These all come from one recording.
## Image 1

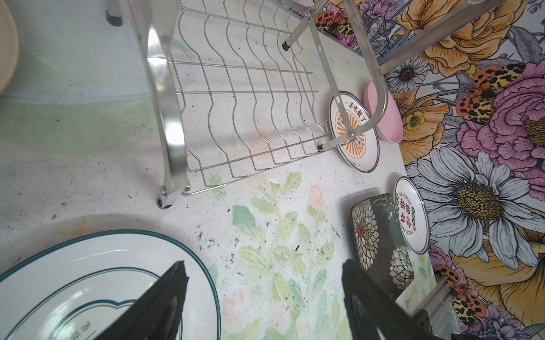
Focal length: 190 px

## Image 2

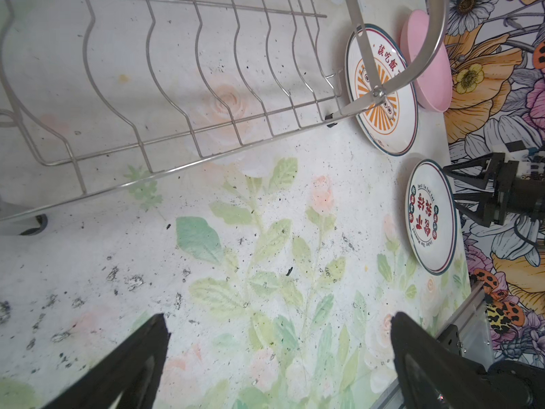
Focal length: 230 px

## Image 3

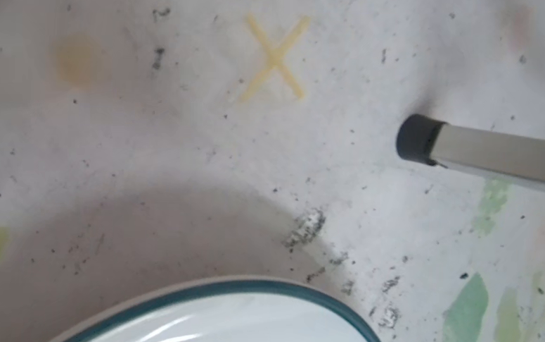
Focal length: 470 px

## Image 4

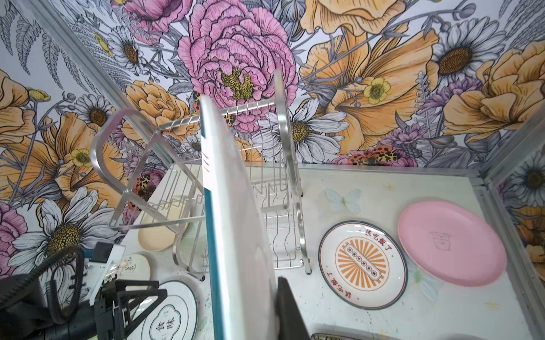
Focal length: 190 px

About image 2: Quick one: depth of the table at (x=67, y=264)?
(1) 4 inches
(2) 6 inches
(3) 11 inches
(2) 6 inches

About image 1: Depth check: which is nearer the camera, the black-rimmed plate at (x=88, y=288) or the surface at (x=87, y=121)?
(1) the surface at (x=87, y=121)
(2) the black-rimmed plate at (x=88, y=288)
(2) the black-rimmed plate at (x=88, y=288)

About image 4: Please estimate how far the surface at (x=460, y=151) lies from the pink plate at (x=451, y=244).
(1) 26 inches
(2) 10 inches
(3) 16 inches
(2) 10 inches

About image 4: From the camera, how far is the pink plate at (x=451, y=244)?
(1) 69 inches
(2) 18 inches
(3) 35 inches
(2) 18 inches

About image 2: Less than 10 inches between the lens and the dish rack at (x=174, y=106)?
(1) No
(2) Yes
(2) Yes

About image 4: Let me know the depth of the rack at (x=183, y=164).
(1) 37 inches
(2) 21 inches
(2) 21 inches

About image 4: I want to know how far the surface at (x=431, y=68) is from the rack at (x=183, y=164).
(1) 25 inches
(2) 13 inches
(1) 25 inches

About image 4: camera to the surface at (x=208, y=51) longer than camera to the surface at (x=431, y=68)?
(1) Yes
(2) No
(1) Yes

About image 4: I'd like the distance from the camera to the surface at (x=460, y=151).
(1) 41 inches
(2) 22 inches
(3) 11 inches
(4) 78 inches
(2) 22 inches

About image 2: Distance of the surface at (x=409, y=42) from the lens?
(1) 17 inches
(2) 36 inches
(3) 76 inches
(1) 17 inches

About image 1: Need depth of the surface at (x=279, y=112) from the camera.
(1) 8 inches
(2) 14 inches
(2) 14 inches

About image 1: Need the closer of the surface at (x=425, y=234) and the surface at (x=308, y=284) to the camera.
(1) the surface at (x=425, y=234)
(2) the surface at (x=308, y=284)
(2) the surface at (x=308, y=284)

